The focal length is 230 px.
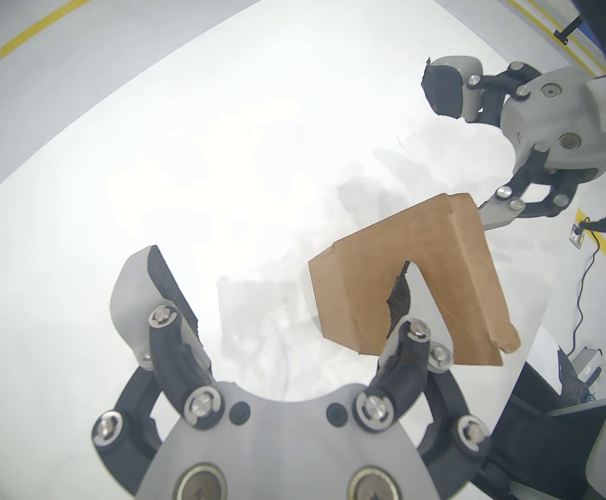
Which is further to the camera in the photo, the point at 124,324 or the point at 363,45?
the point at 363,45

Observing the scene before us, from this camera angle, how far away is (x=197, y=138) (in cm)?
24.9

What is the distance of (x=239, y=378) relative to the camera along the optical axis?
209 millimetres

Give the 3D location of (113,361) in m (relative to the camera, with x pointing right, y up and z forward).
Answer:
(-0.158, -0.097, 0.195)

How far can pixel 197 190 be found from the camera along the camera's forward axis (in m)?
0.238

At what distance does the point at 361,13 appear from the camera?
33.6 centimetres

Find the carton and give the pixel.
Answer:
[393, 246]

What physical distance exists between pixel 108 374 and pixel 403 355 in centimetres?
24.3

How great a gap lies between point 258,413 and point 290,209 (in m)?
0.215

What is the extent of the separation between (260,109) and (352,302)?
0.248 meters

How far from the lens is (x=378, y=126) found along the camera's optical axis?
29.4 cm

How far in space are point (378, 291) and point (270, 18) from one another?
402 millimetres

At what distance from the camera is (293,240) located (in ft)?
0.801

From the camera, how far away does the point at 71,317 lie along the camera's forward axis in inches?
7.68

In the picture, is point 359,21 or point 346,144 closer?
point 346,144

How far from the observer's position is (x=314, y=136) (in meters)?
0.274

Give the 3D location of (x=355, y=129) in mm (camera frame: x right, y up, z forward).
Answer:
(85, 159, 286)

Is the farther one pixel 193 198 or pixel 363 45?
pixel 363 45
